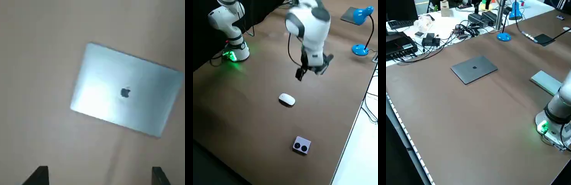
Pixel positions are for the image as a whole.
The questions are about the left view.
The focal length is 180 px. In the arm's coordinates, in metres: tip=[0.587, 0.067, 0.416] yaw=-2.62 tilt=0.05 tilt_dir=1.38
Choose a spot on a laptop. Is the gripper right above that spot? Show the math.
Laptop: at (126, 94)
Going straight down, the gripper lands at: (114, 106)
Error right in the picture ≈ 0.039 m
Error up in the picture ≈ 0.036 m
Picture right, in the arm's axes = (cos(yaw), sin(yaw)) = (cos(-2.62), sin(-2.62)) = (-0.867, -0.498)
Picture up, in the arm's axes = (-sin(yaw), cos(yaw)) = (0.498, -0.867)
Move = error right · picture right + error up · picture up = 0.039 · (-0.867, -0.498) + 0.036 · (0.498, -0.867) = (-0.016, -0.051) m
New position = tip + move = (0.587, 0.067) + (-0.016, -0.051) = (0.571, 0.016) m
Length of the move = √((-0.016)² + (-0.051)²) = 0.053 m
Lined up (within 0.02 m)? 0.053 ≥ 0.02, so no
